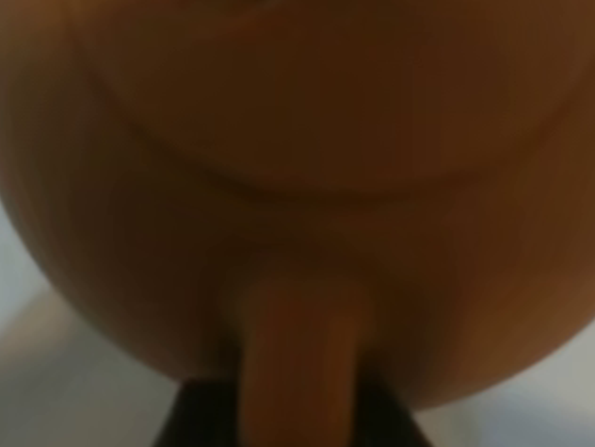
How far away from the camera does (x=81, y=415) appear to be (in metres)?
0.254

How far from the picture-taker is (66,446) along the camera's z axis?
0.253 meters

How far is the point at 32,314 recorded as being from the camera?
0.857ft

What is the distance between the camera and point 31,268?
0.264m

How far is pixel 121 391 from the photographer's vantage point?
253mm

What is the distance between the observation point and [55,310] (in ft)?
0.851

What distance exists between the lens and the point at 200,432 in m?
0.090

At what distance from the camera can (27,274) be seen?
0.867 ft
